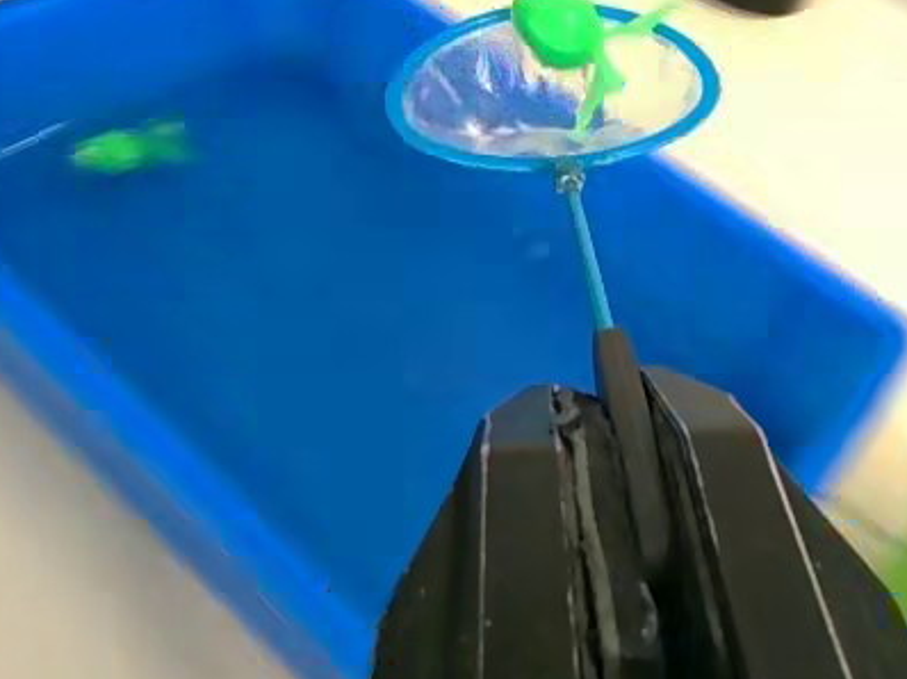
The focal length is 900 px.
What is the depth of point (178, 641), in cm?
23.5
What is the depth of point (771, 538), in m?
0.065
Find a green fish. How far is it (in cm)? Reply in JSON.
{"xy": [126, 149], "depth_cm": 31.6}
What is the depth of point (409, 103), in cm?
21.8
